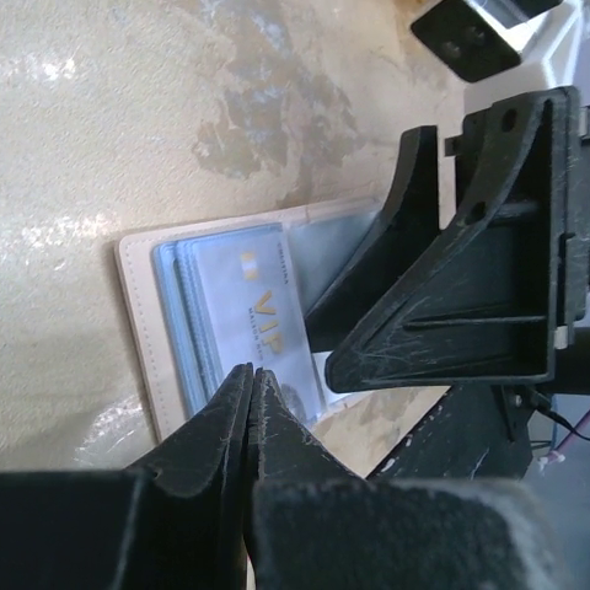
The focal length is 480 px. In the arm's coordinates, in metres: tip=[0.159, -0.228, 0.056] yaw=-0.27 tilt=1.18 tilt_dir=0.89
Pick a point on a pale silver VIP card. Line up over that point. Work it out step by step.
Pale silver VIP card: at (245, 273)
Where the gripper would land: (182, 377)
Gap right in the image ≈ 0.023 m
Gap up in the image ≈ 0.042 m
Image right, in the arm's axes = (cos(yaw), sin(yaw)) = (cos(-0.27), sin(-0.27)) = (0.964, -0.267)
Image up, in the arm's axes = (-sin(yaw), cos(yaw)) = (0.267, 0.964)
Move = gap right * image right + gap up * image up = 0.023 * (0.964, -0.267) + 0.042 * (0.267, 0.964) = (0.033, 0.034) m
Target = tip + move = (0.159, -0.228) + (0.033, 0.034) = (0.192, -0.194) m
Length of the move = sqrt(0.033^2 + 0.034^2) = 0.047 m
Lined up to begin with (within 0.02 m)? 0.047 >= 0.02, so no
